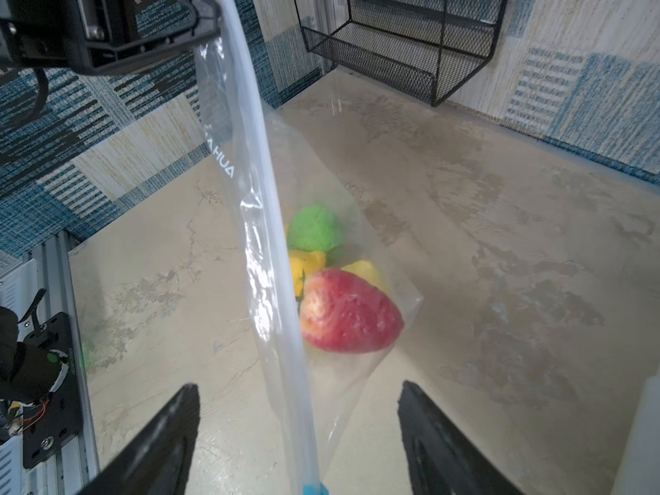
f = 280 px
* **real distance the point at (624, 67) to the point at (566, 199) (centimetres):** 15
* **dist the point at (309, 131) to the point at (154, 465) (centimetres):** 57
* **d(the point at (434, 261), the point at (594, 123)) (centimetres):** 29
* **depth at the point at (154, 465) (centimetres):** 6
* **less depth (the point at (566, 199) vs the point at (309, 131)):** point at (566, 199)
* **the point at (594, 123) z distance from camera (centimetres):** 42
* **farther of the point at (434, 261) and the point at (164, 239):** point at (164, 239)
